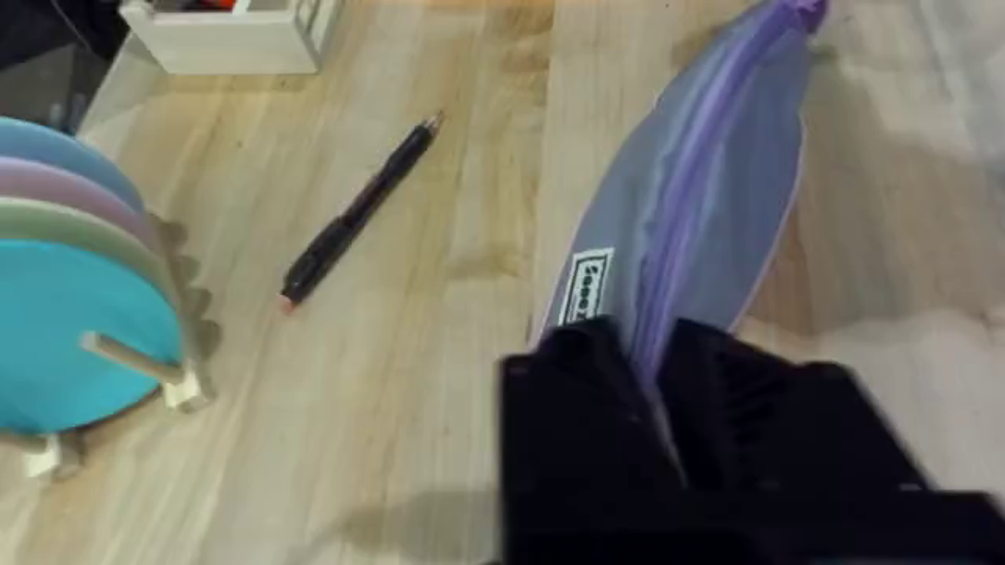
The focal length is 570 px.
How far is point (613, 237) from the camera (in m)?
0.20
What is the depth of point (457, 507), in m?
0.25
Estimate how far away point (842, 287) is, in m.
0.28
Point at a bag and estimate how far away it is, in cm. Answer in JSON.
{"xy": [690, 204], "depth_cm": 19.2}
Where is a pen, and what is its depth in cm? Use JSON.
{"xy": [360, 212], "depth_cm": 32.1}
